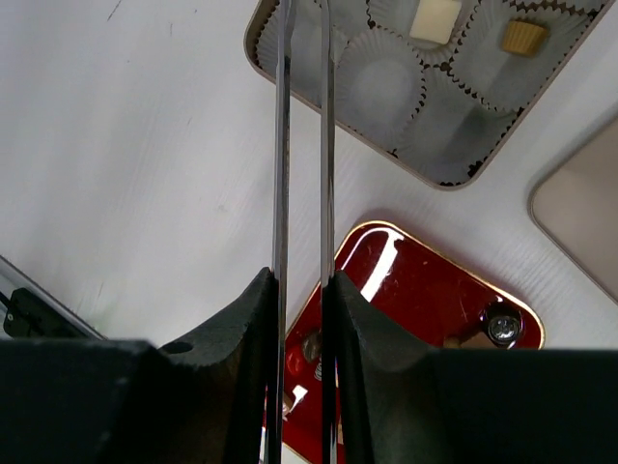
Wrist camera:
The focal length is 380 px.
Operator: How much farther off is the spot at <13, 316> than the spot at <475, 372> (mm)?
Robot: It's 424 mm farther away.
Operator: Camera-to-spot at <501, 174> range (mm)?
Robot: 277 mm.
Operator: Which sits closer to the camera, the cream square @ <435, 19> or the spot at <253, 185>, in this frame?
Robot: The cream square @ <435, 19> is the nearer one.
Operator: Is the spot at <345, 246> less than 500 mm out from the lens?
Robot: Yes
Operator: Where along the depth axis is the spot at <208, 128>, counting from the camera (mm)?
Robot: The camera is 342 mm from the spot at <208, 128>.
Operator: What's the spatial distance between the cream square @ <435, 19> and the spot at <475, 372> (mm)?
Robot: About 281 mm.
Operator: What is the depth value of the spot at <294, 395> (mm)?
Robot: The depth is 366 mm.
